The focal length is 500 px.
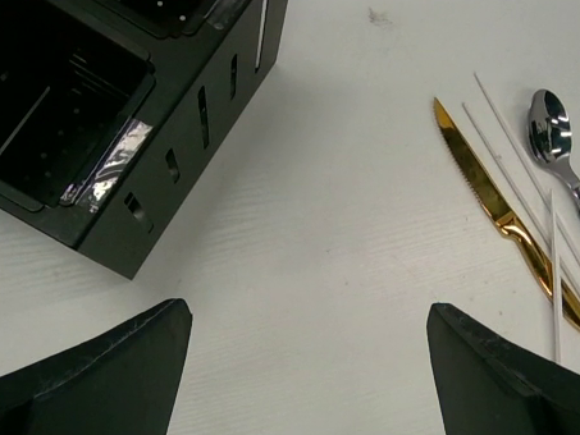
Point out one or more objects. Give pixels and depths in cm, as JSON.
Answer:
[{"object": "black bin", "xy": [50, 81], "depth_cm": 30.9}, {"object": "gold knife", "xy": [511, 215], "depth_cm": 36.8}]

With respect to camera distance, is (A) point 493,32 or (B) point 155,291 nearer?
(B) point 155,291

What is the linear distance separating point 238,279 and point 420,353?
136 millimetres

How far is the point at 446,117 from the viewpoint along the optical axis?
14.99 inches

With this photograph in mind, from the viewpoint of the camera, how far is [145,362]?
0.12m

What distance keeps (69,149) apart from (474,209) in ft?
0.92

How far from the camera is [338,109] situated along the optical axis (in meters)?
0.37

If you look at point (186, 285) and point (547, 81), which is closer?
point (186, 285)

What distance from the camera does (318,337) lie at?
0.33 meters

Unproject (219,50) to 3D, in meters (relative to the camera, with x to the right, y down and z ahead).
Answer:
(-0.032, -0.076, 0.238)

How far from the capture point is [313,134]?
0.37 m

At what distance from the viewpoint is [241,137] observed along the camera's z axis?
36.0 cm

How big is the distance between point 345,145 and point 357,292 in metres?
0.11

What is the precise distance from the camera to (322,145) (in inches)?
14.40

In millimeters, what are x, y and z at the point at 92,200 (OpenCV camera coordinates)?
(-79, -7, 209)

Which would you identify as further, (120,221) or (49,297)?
(49,297)

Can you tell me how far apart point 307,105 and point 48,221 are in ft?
0.71

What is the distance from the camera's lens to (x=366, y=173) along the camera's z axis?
0.36m
